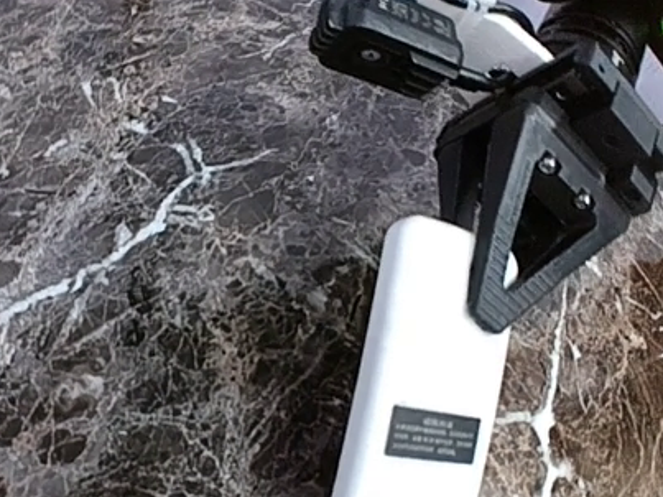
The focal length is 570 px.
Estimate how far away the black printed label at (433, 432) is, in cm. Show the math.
Actual span ≈ 1.6 cm
Endpoints: (429, 460), (436, 414)
Span in the image = √((436 - 429)² + (460 - 414)²) = 47 px
Depth = focal length × actual span / span in the image = 570 × 1.6 / 47 = 19.4 cm
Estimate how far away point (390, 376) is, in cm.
18.2
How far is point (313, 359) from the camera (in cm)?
24.8
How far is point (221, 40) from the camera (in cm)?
35.7
